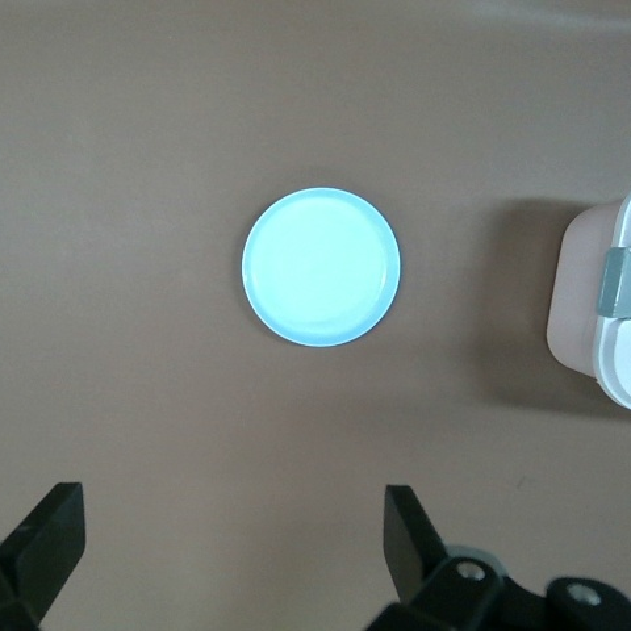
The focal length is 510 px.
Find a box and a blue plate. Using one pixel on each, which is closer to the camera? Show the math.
Box: at (630, 309), depth ≈ 46.5 cm
Blue plate: at (322, 267), depth ≈ 61.1 cm
Comparison: 46.5 < 61.1
Answer: box
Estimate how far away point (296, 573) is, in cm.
65.4
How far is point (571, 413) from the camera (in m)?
0.637
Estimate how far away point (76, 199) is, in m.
0.605
